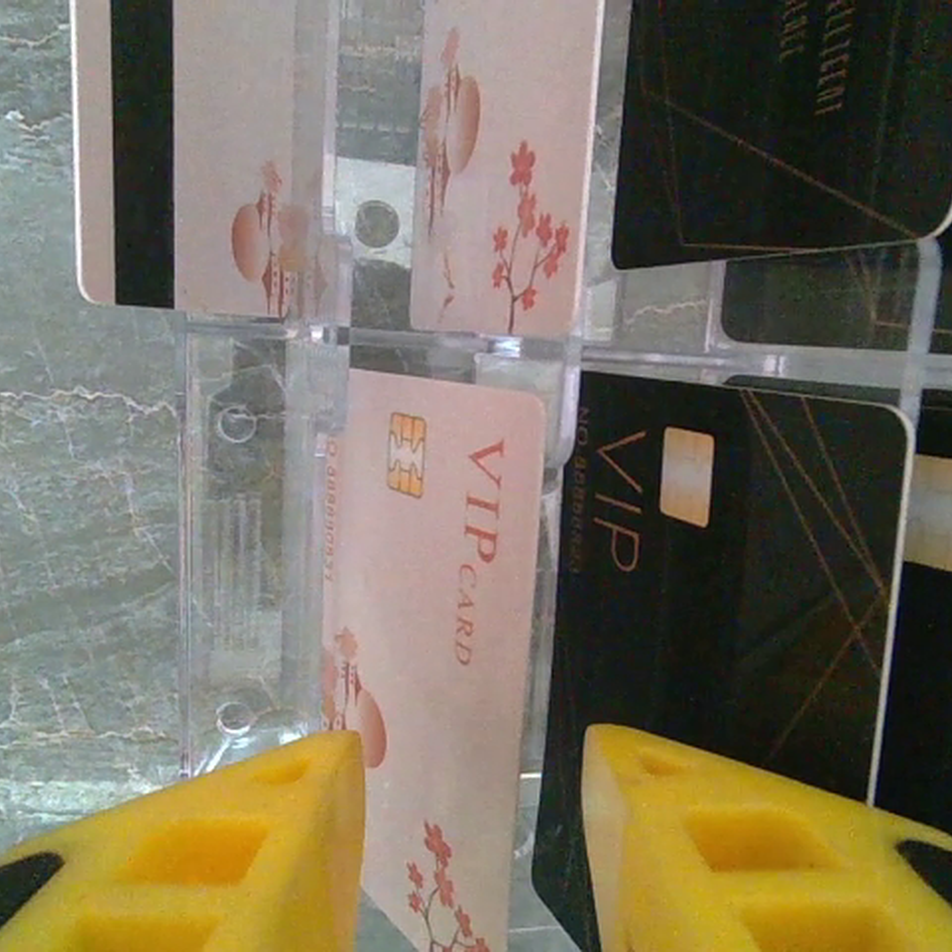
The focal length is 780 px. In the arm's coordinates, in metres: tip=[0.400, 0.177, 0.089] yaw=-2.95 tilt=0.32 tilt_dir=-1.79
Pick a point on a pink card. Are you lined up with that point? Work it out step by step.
Pink card: pixel (435, 467)
Going straight down, the gripper lands at: (465, 738)
Gap right in the picture ≈ -0.003 m
Gap up in the picture ≈ 0.033 m
Picture right, in the arm's axes = (cos(yaw), sin(yaw)) = (cos(-2.95), sin(-2.95)) = (-0.982, -0.190)
Picture up, in the arm's axes = (-sin(yaw), cos(yaw)) = (0.190, -0.982)
Move = gap right * picture right + gap up * picture up = -0.003 * (-0.982, -0.190) + 0.033 * (0.190, -0.982) = (0.009, -0.032) m
Target = tip + move = (0.400, 0.177) + (0.009, -0.032) = (0.409, 0.145) m
Length of the move = sqrt(0.009^2 + (-0.032)^2) = 0.033 m
Lined up (within 0.02 m)? 0.033 >= 0.02, so no
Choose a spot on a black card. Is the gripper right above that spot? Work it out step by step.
Black card: pixel (730, 516)
Going straight down, the gripper lands at: (465, 738)
Gap right in the picture ≈ 0.028 m
Gap up in the picture ≈ 0.030 m
Picture right, in the arm's axes = (cos(yaw), sin(yaw)) = (cos(-2.95), sin(-2.95)) = (-0.982, -0.190)
Picture up, in the arm's axes = (-sin(yaw), cos(yaw)) = (0.190, -0.982)
Move = gap right * picture right + gap up * picture up = 0.028 * (-0.982, -0.190) + 0.030 * (0.190, -0.982) = (-0.022, -0.035) m
Target = tip + move = (0.400, 0.177) + (-0.022, -0.035) = (0.378, 0.142) m
Length of the move = sqrt((-0.022)^2 + (-0.035)^2) = 0.041 m
Lined up (within 0.02 m)? 0.041 >= 0.02, so no
